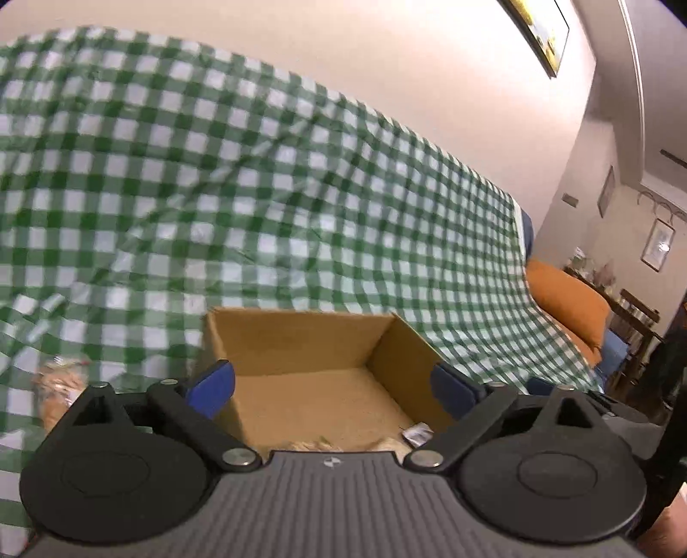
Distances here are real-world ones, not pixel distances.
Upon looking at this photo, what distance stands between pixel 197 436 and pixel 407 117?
940 millimetres

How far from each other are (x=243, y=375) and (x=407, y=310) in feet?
1.50

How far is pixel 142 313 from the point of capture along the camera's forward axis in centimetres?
39.2

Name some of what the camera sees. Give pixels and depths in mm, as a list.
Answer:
- orange cushion (566, 300): 1072 mm
- open brown cardboard box (301, 339): 395 mm
- green-and-white checked cloth (257, 193): 518 mm

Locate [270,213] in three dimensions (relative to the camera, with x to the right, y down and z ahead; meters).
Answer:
(-0.110, -0.127, 0.534)

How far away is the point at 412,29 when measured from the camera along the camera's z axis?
0.66 meters

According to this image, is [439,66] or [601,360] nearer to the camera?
[439,66]

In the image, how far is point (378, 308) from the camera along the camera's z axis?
662 millimetres

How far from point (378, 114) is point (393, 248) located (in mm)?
317

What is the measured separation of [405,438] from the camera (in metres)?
0.38

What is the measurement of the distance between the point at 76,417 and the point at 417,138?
838mm

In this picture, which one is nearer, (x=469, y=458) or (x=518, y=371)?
(x=469, y=458)

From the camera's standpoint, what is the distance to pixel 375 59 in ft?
2.18

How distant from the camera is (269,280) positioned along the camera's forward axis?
537 millimetres

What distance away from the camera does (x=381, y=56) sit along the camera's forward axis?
0.67m

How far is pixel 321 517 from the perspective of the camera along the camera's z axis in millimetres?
45

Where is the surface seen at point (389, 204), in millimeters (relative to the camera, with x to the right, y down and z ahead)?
(126, -190, 712)

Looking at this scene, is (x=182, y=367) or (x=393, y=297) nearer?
(x=182, y=367)
